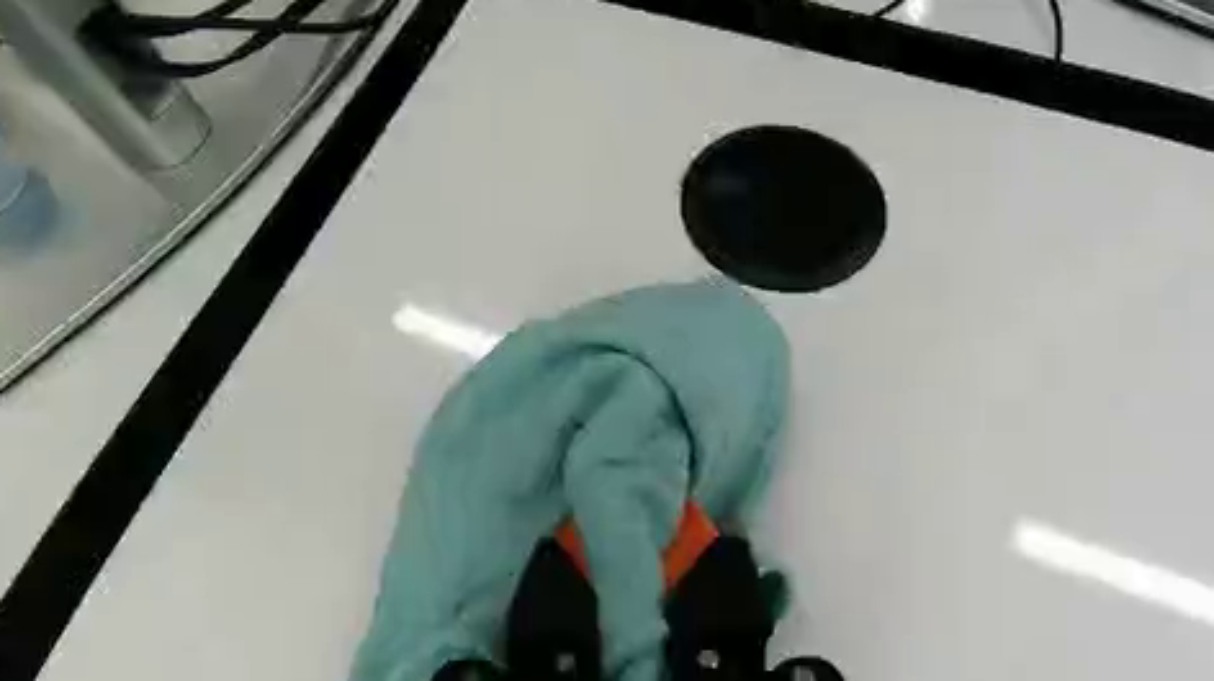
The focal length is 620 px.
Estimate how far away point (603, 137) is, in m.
0.28
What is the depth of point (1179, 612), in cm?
20.6
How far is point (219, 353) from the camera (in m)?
0.30
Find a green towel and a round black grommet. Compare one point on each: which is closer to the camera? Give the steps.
Green towel: pixel (641, 397), depth: about 16.8 cm
Round black grommet: pixel (783, 204), depth: about 26.8 cm
Comparison: 16.8 < 26.8
Answer: green towel
